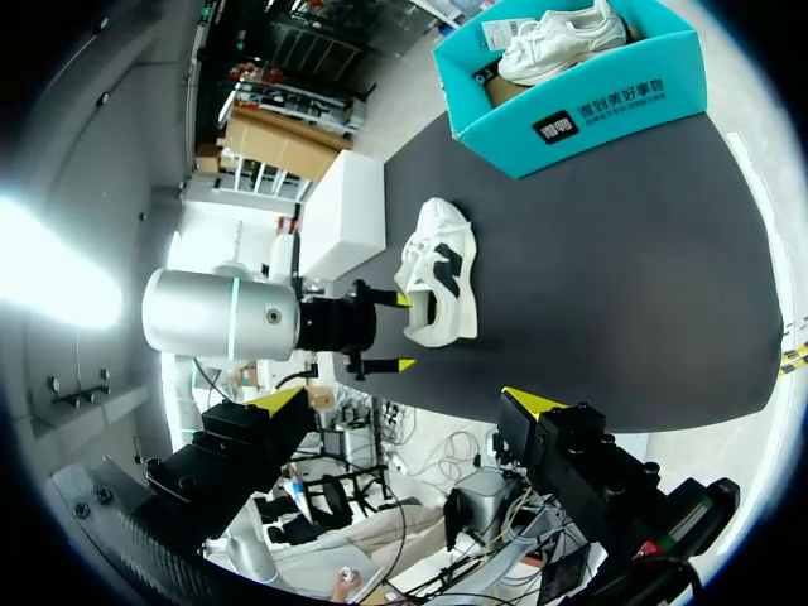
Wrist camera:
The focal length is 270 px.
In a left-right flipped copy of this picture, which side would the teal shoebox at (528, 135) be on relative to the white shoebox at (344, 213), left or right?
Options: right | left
left
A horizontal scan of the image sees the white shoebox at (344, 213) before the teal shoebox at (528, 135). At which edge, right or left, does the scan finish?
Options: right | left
right
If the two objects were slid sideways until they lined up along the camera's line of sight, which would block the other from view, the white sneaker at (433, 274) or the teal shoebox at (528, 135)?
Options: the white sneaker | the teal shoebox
the teal shoebox
